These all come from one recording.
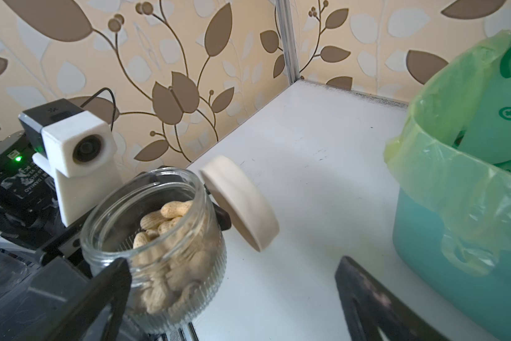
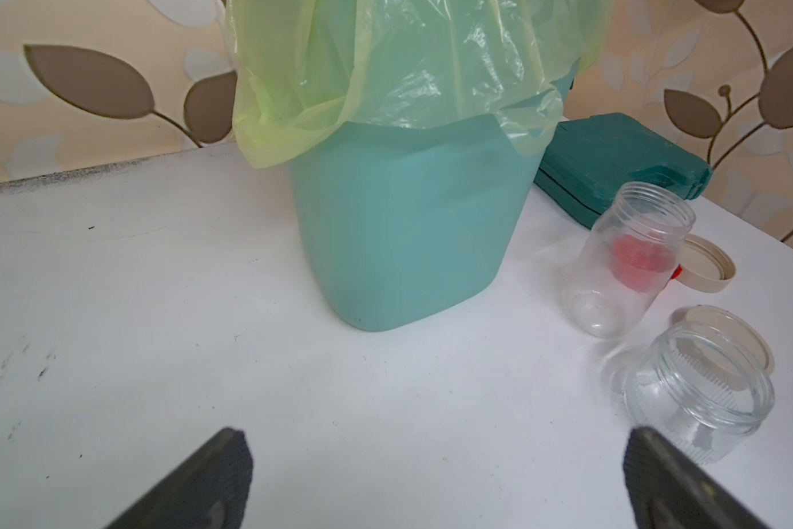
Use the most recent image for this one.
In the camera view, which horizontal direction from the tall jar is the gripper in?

Left.

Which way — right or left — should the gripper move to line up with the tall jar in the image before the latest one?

Left.

